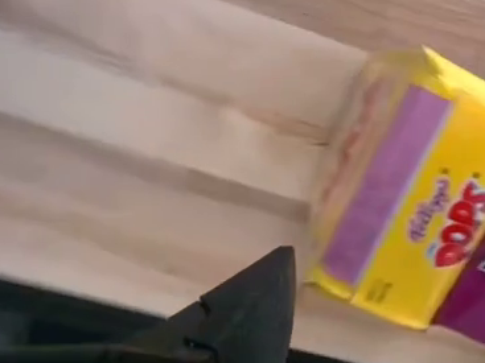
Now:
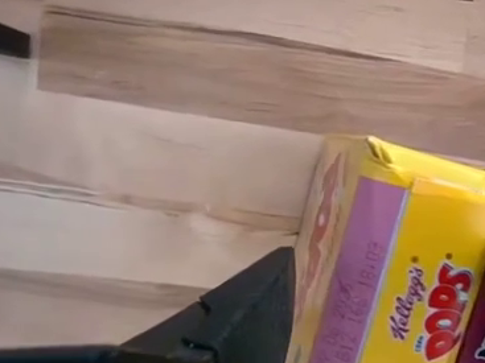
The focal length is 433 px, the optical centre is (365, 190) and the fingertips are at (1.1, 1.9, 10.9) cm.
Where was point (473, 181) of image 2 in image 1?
out of view
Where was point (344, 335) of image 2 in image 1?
[363, 227]
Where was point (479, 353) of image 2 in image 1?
[483, 265]
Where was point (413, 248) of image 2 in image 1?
[445, 160]
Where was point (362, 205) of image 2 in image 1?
[406, 110]
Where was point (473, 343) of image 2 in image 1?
[480, 257]
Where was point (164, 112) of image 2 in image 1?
[216, 1]
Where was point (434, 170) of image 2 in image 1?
[480, 91]
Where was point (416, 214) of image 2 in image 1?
[455, 128]
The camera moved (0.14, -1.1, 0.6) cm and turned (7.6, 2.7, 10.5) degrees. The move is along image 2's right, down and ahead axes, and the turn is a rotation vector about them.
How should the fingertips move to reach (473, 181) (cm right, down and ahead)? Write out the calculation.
Same point in image 1: out of view, so can't triangulate
Estimated depth ~ 10.7 cm
Right of the camera = (x - centre x) * depth / focal length = (473 - 365) * 10.7 / 433 = 2.7 cm
Down from the camera = (y - centre y) * depth / focal length = (181 - 190) * 10.7 / 433 = -0.2 cm
From the fingertips = (right, down, depth) - fingertips = (2.7, -0.2, 10.7) - (1.1, 1.9, 10.9) = (1.6, -2.1, -0.2) cm
Would the fingertips close on that exact spot? no
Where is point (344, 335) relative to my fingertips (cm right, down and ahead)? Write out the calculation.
Same point in image 1: (363, 227)
Lens distortion: small
With the camera's turn undone = (363, 227) rotated by (-7.6, -2.7, -10.5) degrees = (355, 287)
Parallax in y = 287 - 335 = -48 px
Pixels from centre = 287 - 190 = 97 px
Depth = (focal length * move down - pixels from centre * move ahead) / parallax = (433 * (-1.1) - 97 * 0.6) / (-48) = (-476.3 - 58.2) / (-48) = -534.5 / (-48) = 11.1 cm
Right of the camera = (x - centre x) * depth / focal length = (344 - 365) * 11.1 / 433 = -0.5 cm
Down from the camera = (y - centre y) * depth / focal length = (335 - 190) * 11.1 / 433 = 3.7 cm
From the fingertips = (right, down, depth) - fingertips = (-0.5, 3.7, 11.1) - (1.1, 1.9, 10.9) = (-1.6, 1.8, 0.2) cm
Would the fingertips close on that exact spot? no
